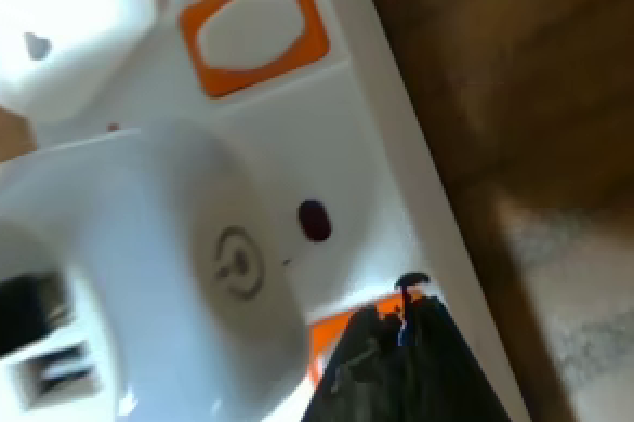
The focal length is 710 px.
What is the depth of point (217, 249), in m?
0.092
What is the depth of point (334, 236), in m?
0.112
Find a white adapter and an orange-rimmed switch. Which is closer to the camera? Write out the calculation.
White adapter: pixel (120, 211), depth ≈ 8.9 cm
Orange-rimmed switch: pixel (256, 35), depth ≈ 11.4 cm
Depths: 8.9 < 11.4
Closer to the camera: white adapter
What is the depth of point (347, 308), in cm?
11.3
